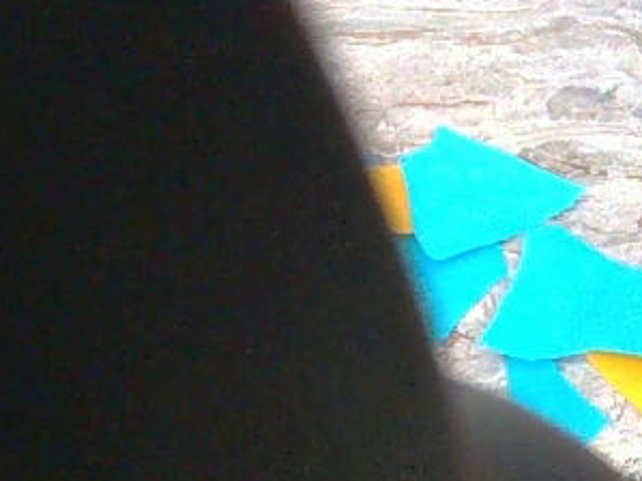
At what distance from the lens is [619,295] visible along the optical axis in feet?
1.07

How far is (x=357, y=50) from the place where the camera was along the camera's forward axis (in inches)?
17.90

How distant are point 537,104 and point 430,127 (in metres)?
0.05

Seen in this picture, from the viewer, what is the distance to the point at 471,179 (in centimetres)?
38.0

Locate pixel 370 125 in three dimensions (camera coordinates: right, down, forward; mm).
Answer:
(24, -56, 418)

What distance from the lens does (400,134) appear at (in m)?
0.41

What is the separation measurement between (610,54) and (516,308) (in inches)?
6.10

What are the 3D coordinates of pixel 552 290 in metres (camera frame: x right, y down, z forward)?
(0.092, 0.020, 0.334)

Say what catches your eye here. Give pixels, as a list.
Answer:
- dark brush [11,338]

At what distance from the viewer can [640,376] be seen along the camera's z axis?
1.003 ft

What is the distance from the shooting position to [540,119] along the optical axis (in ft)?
1.30

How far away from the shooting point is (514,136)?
1.289 ft

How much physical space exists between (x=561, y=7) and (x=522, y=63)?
0.148 feet

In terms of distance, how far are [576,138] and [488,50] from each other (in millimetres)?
76

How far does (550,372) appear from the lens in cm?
31.4
